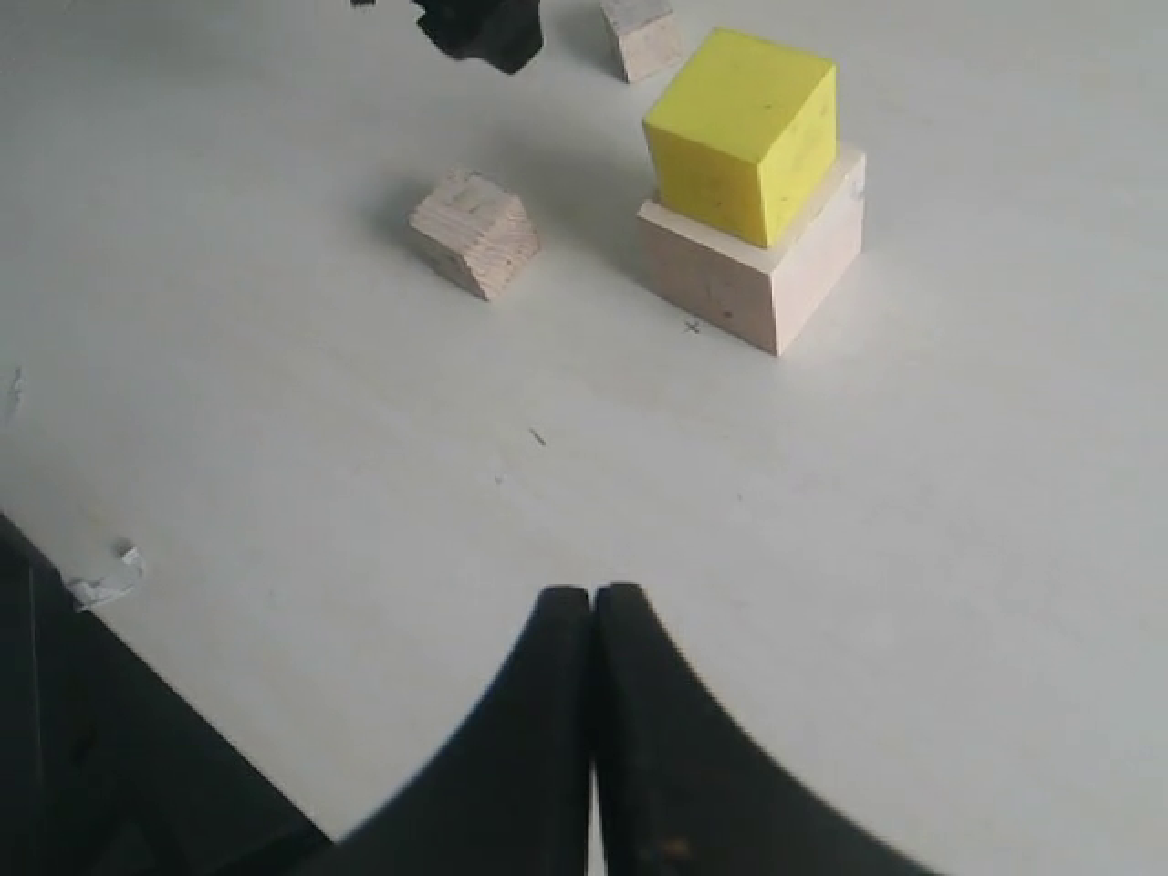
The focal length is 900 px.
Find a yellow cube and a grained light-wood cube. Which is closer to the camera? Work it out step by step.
Yellow cube: pixel (740, 132), depth ≈ 37.6 cm
Grained light-wood cube: pixel (756, 292), depth ≈ 43.7 cm
Depths: 37.6 < 43.7
Answer: yellow cube
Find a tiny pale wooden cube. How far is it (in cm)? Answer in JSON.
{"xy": [643, 26], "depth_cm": 56.6}
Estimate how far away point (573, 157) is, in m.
0.581
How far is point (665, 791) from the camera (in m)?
0.071
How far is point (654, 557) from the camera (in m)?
0.449
